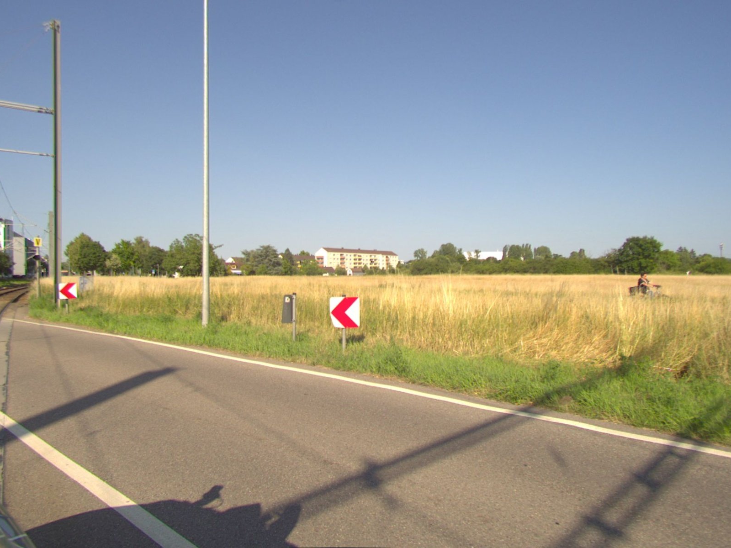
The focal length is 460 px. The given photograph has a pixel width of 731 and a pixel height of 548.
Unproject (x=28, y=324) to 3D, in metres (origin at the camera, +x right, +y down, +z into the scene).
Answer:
(-9.88, 1.45, 12.84)

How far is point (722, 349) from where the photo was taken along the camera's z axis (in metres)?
6.00

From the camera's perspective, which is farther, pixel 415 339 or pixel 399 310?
pixel 399 310

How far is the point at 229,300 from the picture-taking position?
1211 cm

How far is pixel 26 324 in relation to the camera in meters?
13.4

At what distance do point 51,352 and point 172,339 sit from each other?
2.09 m

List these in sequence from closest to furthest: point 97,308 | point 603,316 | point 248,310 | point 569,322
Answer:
1. point 569,322
2. point 603,316
3. point 248,310
4. point 97,308

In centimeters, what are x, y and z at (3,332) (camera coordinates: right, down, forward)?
(-929, 146, 1123)

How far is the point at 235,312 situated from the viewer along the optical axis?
11.1 meters

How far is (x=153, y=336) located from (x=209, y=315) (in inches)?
49.5

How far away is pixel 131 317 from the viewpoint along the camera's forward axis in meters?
12.6

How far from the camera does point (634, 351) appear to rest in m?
6.32

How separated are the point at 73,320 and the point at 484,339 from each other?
11871 mm

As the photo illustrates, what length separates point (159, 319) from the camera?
11.6 metres

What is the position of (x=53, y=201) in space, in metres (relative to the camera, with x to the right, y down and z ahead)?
(-11.72, -2.64, 16.50)

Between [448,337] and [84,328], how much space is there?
9443mm

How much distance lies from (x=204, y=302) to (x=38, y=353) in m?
4.24

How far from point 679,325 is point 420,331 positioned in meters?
3.92

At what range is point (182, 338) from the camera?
896 centimetres

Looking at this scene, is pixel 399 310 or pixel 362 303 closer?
pixel 362 303

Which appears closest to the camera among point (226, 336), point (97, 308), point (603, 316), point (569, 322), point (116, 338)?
point (569, 322)

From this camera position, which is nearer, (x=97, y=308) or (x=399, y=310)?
(x=399, y=310)

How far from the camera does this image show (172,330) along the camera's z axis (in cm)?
965
